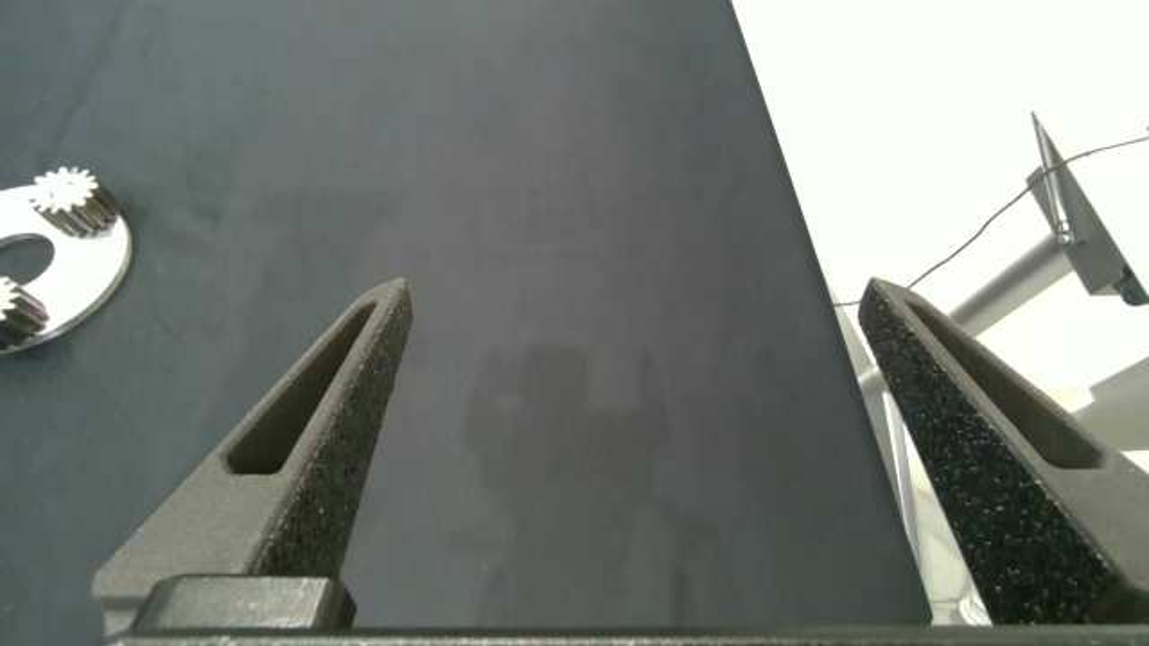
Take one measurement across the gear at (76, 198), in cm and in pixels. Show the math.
Real span: about 4.0 cm
Edges: (53, 222), (96, 179)
Span in the image = sqrt((96 - 53)^2 + (222 - 179)^2) = 61 px
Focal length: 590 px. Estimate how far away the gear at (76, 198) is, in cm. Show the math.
Distance from the camera = focal length * real span / span in the image = 590 * 4.0 / 61 = 38.7 cm
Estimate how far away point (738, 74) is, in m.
0.57
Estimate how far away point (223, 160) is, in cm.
47.1
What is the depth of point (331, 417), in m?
0.09
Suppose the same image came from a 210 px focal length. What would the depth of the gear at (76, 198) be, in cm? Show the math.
Distance from the camera = focal length * real span / span in the image = 210 * 4.0 / 61 = 13.8 cm
